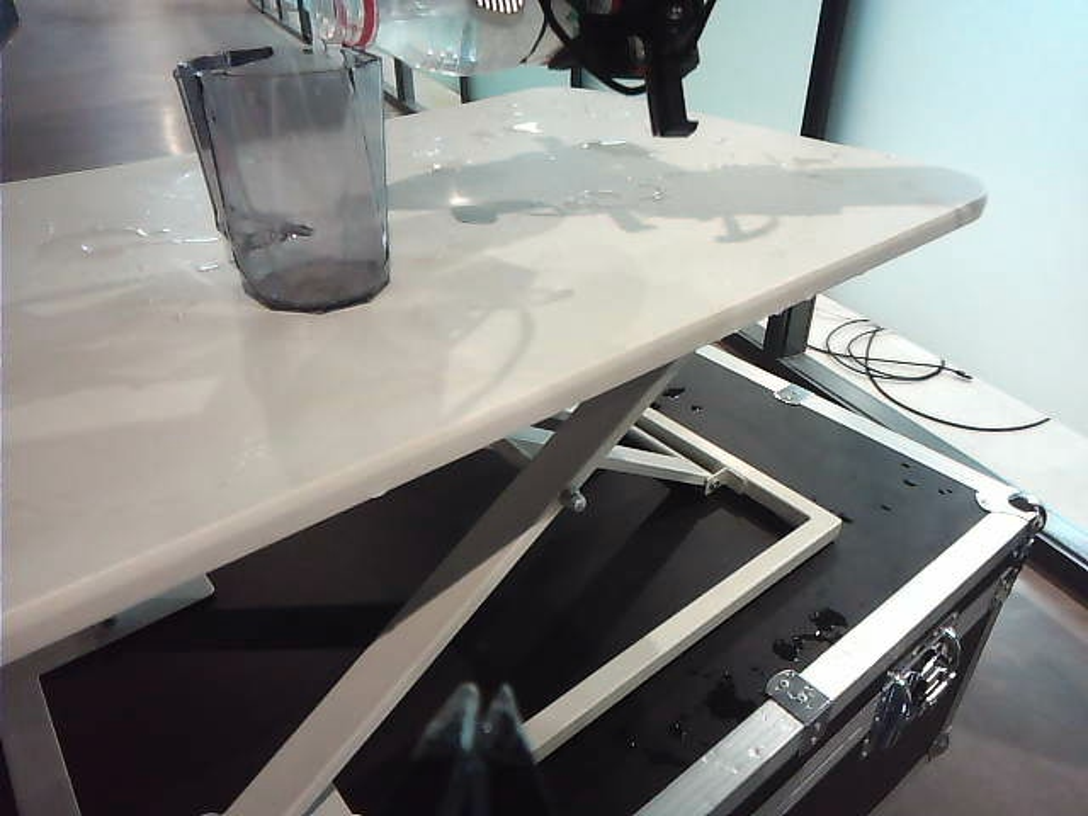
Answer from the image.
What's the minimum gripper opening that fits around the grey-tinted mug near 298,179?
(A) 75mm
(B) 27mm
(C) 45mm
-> A
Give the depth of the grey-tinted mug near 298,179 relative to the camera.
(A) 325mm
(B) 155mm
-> A
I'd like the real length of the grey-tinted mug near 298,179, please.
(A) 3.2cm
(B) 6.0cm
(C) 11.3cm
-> C
